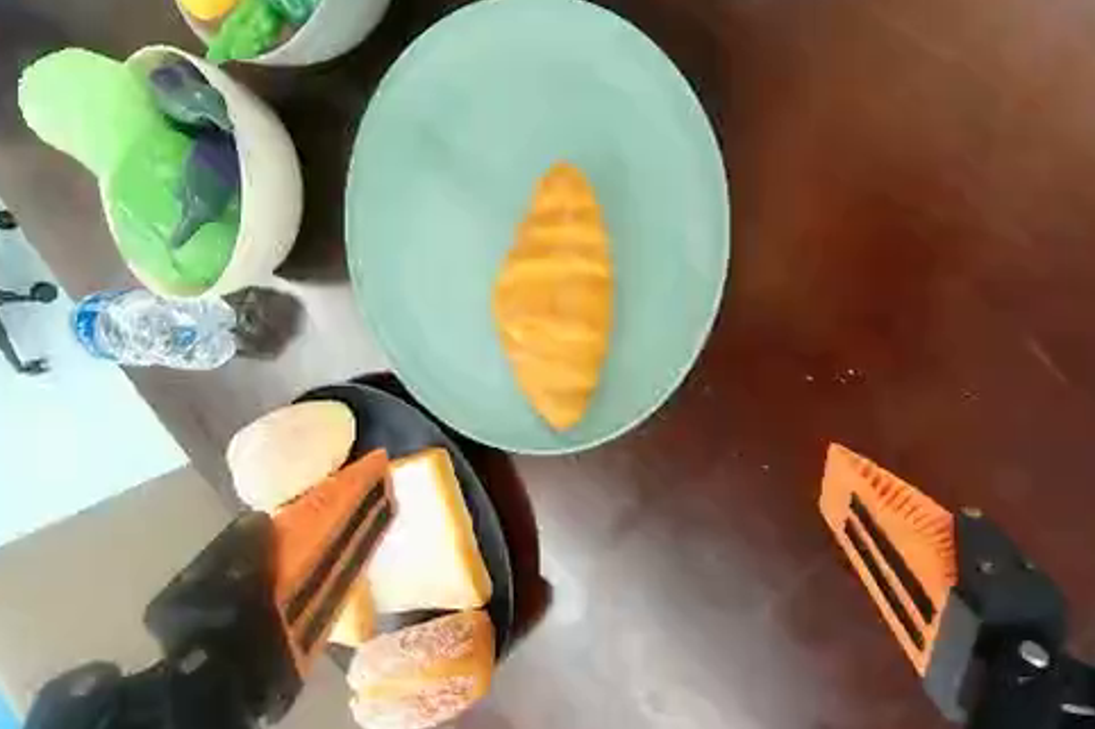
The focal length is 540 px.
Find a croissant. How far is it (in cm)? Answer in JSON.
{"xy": [553, 285], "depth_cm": 27.3}
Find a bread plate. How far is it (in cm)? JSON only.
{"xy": [396, 428], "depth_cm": 38.6}
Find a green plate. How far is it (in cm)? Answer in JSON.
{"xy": [523, 82], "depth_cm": 29.5}
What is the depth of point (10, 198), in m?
0.568
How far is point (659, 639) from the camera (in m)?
0.331
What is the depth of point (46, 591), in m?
0.554
